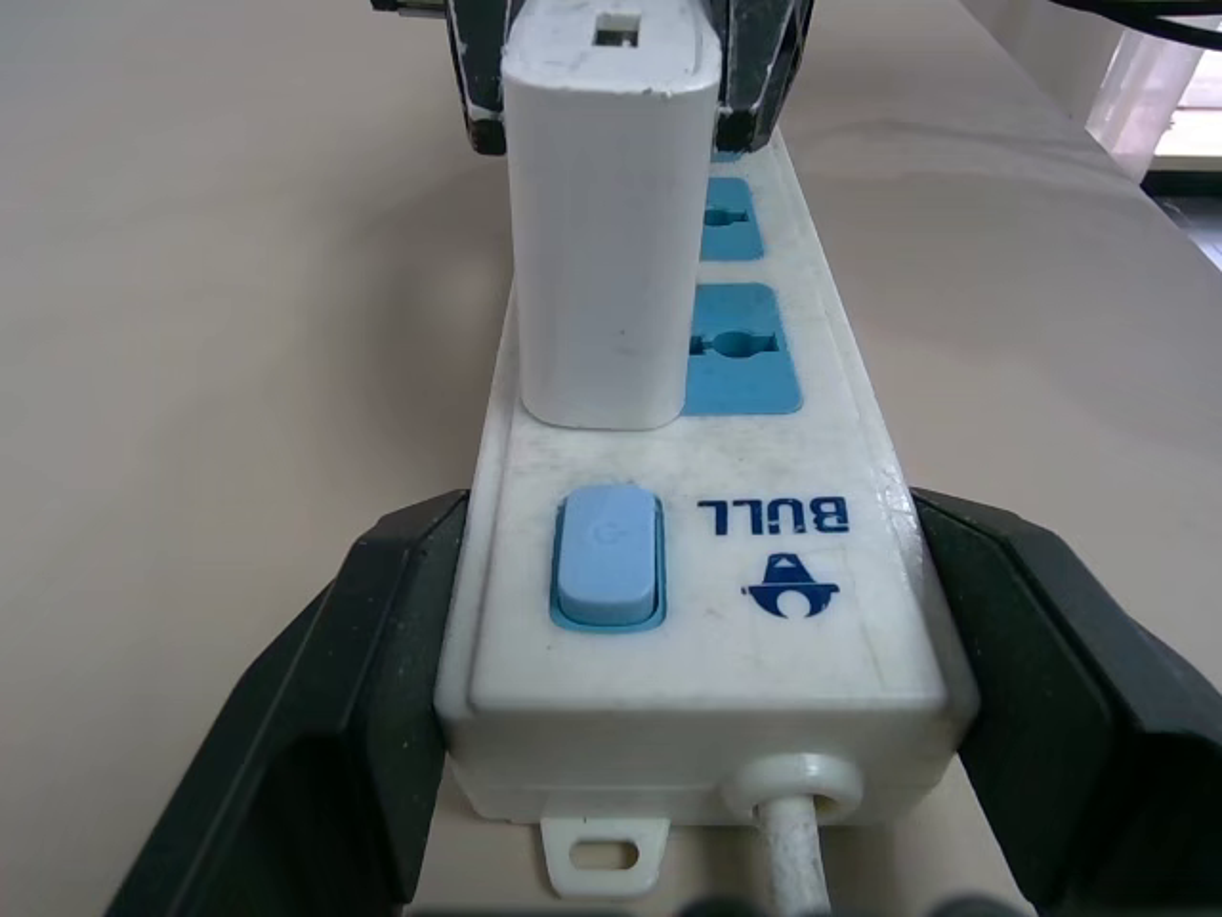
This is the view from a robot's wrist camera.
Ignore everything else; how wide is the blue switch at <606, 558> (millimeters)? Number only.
13
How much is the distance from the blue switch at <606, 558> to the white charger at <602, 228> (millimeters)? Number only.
37
